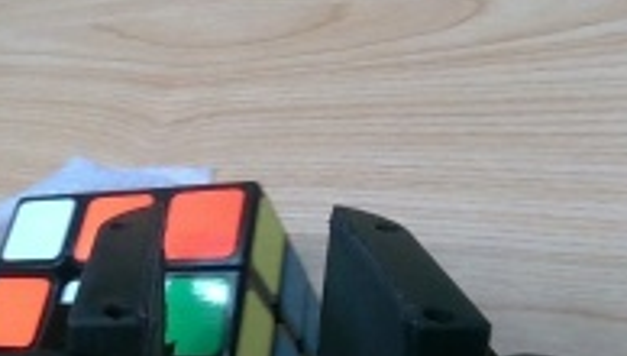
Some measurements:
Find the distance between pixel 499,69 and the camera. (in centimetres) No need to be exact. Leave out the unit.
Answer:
21
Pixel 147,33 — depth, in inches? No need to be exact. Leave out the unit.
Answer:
10
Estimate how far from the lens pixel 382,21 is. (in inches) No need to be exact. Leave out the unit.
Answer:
9
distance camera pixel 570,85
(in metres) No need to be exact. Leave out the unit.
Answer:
0.20
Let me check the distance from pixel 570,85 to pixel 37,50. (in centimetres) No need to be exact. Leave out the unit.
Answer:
19
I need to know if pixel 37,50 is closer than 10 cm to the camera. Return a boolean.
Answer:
false
